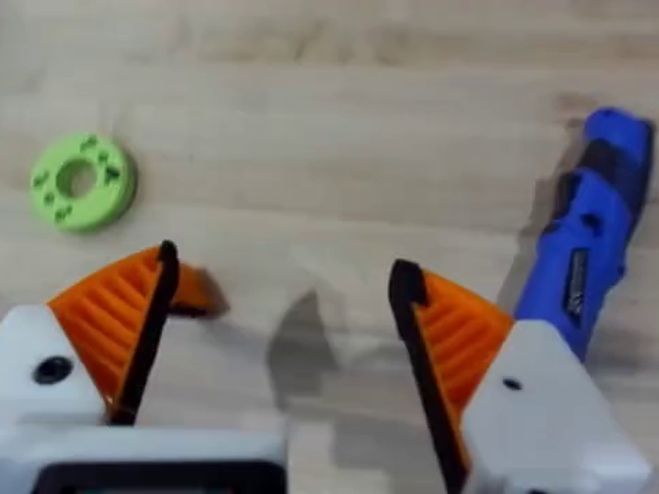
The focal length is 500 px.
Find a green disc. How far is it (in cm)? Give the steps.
Position in the image: (84, 159)
Opposite edges: (46, 218), (117, 148)
Size in pixels = √((117 - 46)² + (218 - 148)²) = 100 px
Physical size ≈ 8.3 cm
Distance = focal length · physical size / size in pixels = 500 · 8.3 / 100 = 41.5 cm
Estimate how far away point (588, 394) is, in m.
0.146
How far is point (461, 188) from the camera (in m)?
0.383
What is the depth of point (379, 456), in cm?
35.4
